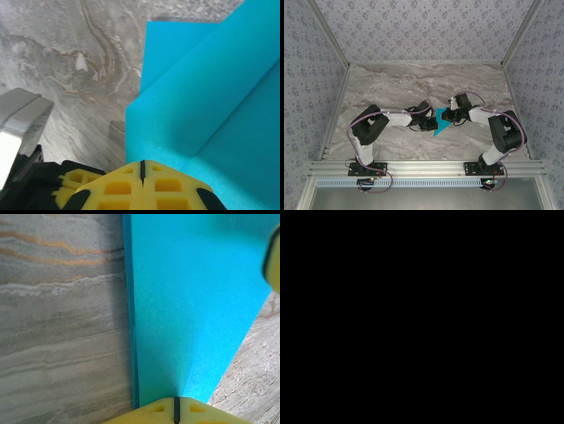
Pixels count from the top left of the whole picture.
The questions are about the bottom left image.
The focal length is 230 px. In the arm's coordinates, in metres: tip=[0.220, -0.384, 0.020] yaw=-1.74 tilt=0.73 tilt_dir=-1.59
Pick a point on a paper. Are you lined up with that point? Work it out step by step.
Paper: at (194, 301)
Where the gripper would land if it went straight down: (167, 403)
Error right in the image ≈ 0.012 m
Error up in the image ≈ 0.044 m
Image right, in the arm's axes = (cos(yaw), sin(yaw)) = (cos(-1.74), sin(-1.74)) = (-0.168, -0.986)
Image up, in the arm's axes = (-sin(yaw), cos(yaw)) = (0.986, -0.168)
Move = error right × image right + error up × image up = 0.012 × (-0.168, -0.986) + 0.044 × (0.986, -0.168) = (0.041, -0.019) m
Target = tip + move = (0.220, -0.384) + (0.041, -0.019) = (0.261, -0.403) m
Distance to move = √(0.041² + (-0.019)²) = 0.045 m
Lined up (within 0.02 m)? 0.045 ≥ 0.02, so no
